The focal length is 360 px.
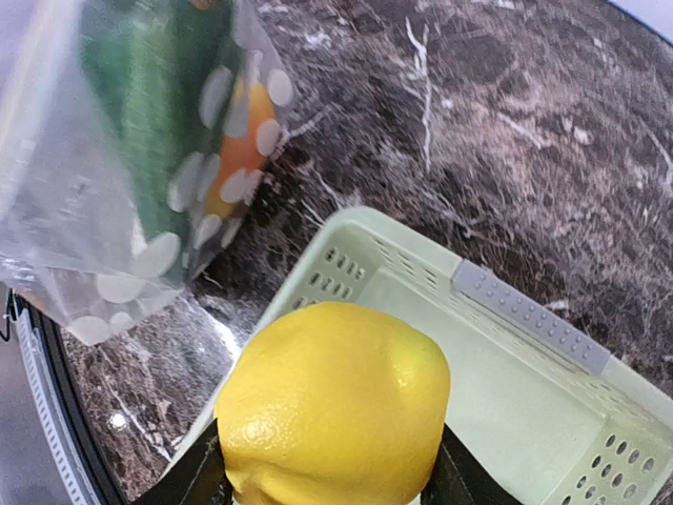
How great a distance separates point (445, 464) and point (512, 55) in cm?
30.6

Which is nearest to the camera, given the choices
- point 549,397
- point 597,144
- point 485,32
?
point 549,397

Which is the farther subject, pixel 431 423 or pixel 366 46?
pixel 366 46

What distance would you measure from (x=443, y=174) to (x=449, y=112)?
0.180 feet

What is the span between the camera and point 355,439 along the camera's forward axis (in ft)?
0.23

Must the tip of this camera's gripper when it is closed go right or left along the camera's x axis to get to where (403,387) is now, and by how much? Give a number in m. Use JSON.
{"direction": "right", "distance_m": 0.018}

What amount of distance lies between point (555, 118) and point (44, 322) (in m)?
0.62

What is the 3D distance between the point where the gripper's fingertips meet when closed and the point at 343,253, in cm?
11.1

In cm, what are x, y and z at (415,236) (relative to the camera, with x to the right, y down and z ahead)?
(4.0, -0.8, 16.0)

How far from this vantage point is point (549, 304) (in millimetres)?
200

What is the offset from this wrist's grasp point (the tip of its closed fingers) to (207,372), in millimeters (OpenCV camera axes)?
(-99, 47, 181)

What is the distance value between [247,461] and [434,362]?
52 mm

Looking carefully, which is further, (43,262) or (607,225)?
(607,225)

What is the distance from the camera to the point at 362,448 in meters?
0.07

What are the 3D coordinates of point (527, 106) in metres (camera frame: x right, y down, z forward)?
(0.154, -0.113, 0.232)

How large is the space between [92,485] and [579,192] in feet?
1.82

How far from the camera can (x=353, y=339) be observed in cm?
8.7

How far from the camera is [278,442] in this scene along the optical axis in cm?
7.2

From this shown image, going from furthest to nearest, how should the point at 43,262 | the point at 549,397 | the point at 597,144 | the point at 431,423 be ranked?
the point at 597,144
the point at 549,397
the point at 43,262
the point at 431,423

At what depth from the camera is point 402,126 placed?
0.872ft

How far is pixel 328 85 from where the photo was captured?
0.986 feet

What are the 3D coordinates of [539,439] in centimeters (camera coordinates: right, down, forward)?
(13.3, 11.6, 17.8)

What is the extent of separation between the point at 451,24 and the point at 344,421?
336 mm

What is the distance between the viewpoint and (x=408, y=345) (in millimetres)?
88

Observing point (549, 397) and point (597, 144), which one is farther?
point (597, 144)

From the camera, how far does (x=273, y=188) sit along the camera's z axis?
11.55 inches

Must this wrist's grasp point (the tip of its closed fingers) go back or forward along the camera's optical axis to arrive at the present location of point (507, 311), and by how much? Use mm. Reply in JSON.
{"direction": "forward", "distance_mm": 42}
